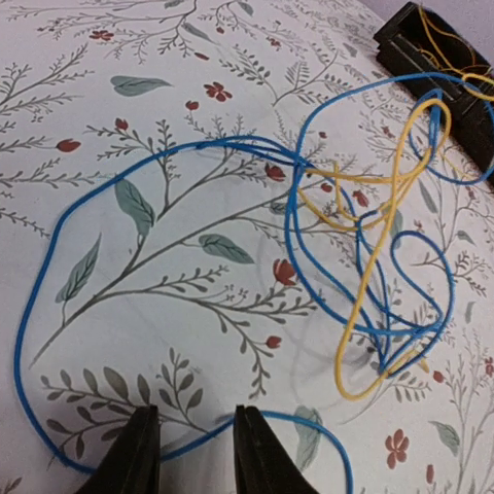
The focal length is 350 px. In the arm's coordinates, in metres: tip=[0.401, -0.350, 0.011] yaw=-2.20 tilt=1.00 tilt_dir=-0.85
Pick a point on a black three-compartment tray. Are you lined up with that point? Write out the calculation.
Black three-compartment tray: pixel (400, 38)
Going straight down, the gripper lands at: (187, 420)
Offset right in the picture ~ 0.205 m
Offset up in the picture ~ 0.309 m
Picture right, in the arm's axes = (cos(yaw), sin(yaw)) = (cos(-2.20), sin(-2.20)) = (-0.589, -0.808)
Picture up, in the arm's axes = (-sin(yaw), cos(yaw)) = (0.808, -0.589)
Move = offset right * picture right + offset up * picture up = 0.205 * (-0.589, -0.808) + 0.309 * (0.808, -0.589) = (0.129, -0.348) m
New position = tip + move = (0.401, -0.350) + (0.129, -0.348) = (0.530, -0.698) m
Length of the move = sqrt(0.129**2 + (-0.348)**2) = 0.371 m
Lined up (within 0.02 m)? 0.371 >= 0.02, so no
